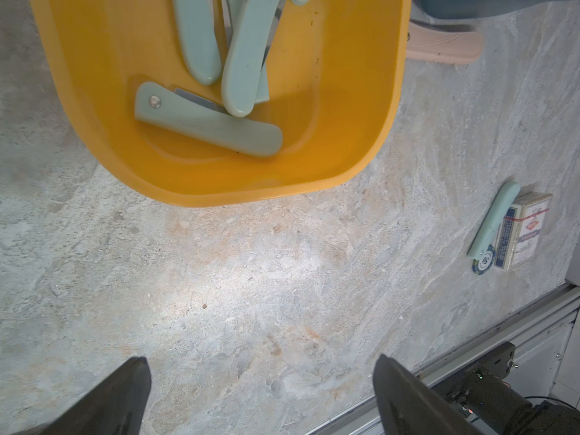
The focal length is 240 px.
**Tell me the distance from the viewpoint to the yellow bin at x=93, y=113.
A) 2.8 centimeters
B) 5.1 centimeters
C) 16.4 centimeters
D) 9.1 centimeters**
D)

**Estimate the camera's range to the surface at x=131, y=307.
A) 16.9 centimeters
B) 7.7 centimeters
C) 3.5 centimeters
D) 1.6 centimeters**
A)

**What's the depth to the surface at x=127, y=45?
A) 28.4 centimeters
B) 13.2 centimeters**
B)

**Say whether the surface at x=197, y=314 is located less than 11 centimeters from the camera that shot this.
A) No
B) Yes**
A)

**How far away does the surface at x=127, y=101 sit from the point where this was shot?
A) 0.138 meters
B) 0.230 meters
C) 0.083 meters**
A)

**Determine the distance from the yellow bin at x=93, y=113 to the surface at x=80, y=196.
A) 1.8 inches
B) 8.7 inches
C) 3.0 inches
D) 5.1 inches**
C)

